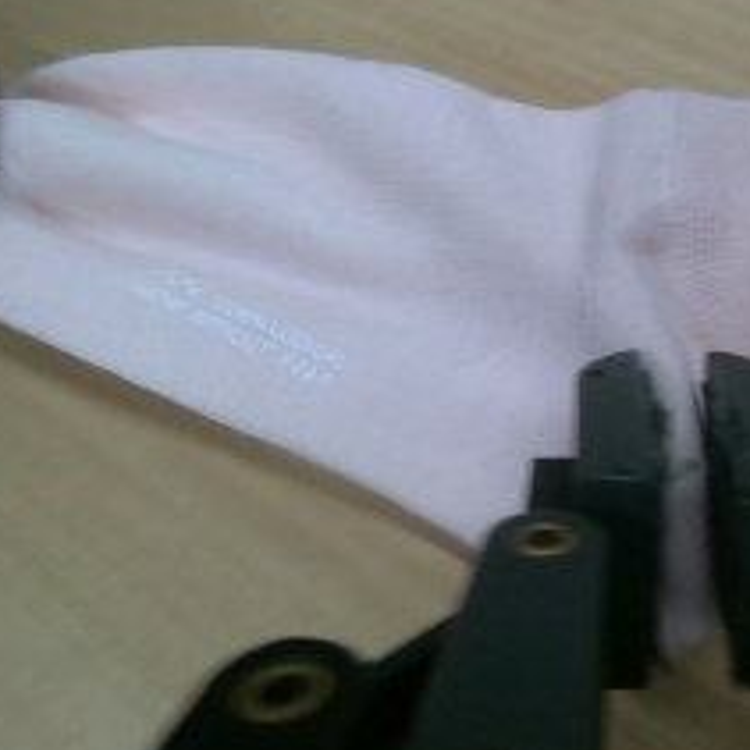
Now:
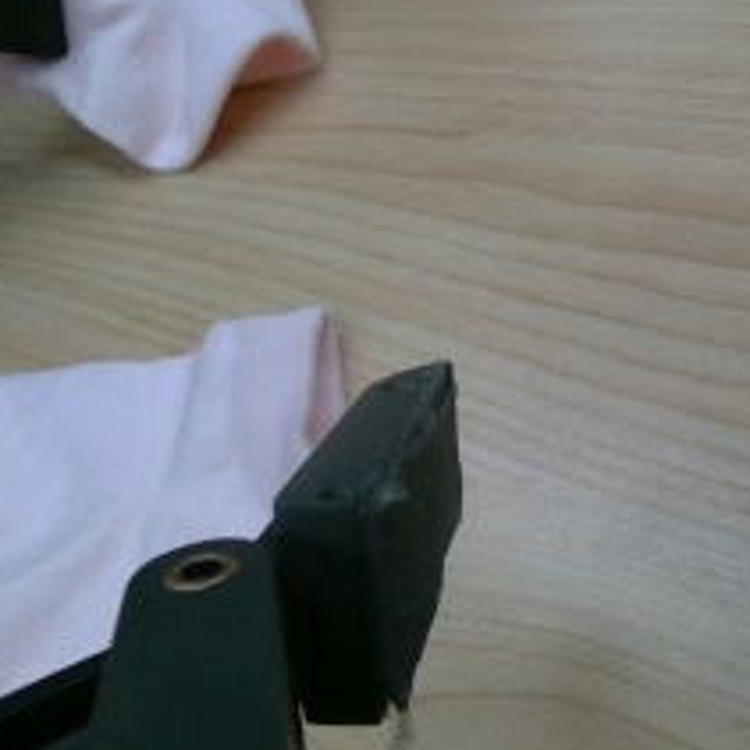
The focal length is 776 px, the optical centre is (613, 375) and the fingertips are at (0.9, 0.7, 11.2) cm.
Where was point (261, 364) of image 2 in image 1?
[707, 142]
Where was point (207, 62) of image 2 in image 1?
out of view
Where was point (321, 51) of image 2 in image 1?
out of view
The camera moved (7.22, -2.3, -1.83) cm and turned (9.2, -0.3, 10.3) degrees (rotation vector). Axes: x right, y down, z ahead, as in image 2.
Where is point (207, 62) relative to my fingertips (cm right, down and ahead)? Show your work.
Match in image 1: out of view, so can't triangulate
Depth by eye ≈ 22.5 cm
Right of the camera ≈ -11.9 cm
Down from the camera ≈ -9.2 cm
Offset = (right, down, depth) - fingertips = (-11.9, -9.2, 22.5) - (0.9, 0.7, 11.2) = (-12.8, -9.9, 11.3) cm
Between the fingers? no
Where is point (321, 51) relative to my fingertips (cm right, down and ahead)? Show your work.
Match in image 1: out of view, so can't triangulate
Depth by eye ≈ 24.2 cm
Right of the camera = (x - centre x) · depth / focal length = (321 - 613) · 24.2 / 776 = -9.1 cm
Down from the camera = (y - centre y) · depth / focal length = (51 - 375) · 24.2 / 776 = -10.1 cm
Offset = (right, down, depth) - fingertips = (-9.1, -10.1, 24.2) - (0.9, 0.7, 11.2) = (-10.0, -10.8, 13.0) cm
Between the fingers? no
